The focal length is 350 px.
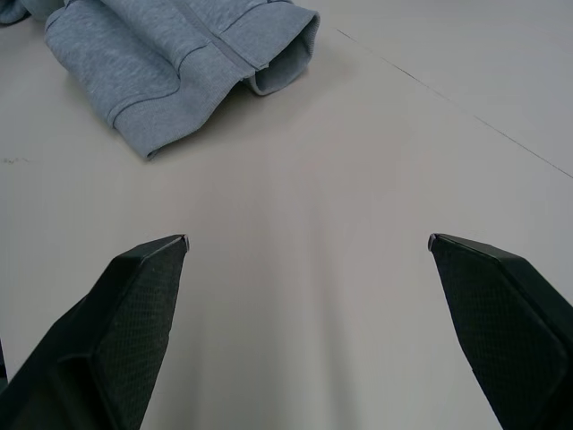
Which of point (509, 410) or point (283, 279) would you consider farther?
point (283, 279)

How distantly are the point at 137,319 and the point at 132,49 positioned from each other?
30.9cm

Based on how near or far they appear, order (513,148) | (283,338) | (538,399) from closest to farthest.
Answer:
(538,399) → (283,338) → (513,148)

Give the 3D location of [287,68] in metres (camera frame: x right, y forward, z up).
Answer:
(0.006, 0.326, 0.135)

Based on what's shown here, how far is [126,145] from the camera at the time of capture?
0.31 meters

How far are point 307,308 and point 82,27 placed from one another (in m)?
0.32

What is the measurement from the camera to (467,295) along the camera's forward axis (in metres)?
0.08

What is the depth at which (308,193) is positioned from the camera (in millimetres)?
258

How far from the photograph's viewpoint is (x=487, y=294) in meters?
0.07

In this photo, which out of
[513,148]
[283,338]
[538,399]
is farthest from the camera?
[513,148]

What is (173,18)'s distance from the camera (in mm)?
292

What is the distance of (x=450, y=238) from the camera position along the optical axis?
0.314ft

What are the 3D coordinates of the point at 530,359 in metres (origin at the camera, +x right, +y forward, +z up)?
(0.044, 0.062, -0.026)

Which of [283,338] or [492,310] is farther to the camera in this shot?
[283,338]

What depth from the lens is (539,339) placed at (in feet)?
0.20

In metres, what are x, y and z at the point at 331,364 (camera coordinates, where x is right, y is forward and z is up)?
(0.027, 0.191, -0.081)

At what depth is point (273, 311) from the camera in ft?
0.69

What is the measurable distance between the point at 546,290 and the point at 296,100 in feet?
0.94

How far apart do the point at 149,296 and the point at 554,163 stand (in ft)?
1.02

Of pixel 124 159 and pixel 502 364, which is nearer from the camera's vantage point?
pixel 502 364

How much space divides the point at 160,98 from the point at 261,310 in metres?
0.20

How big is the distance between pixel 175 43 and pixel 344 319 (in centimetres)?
24.8

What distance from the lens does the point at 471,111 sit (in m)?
0.30
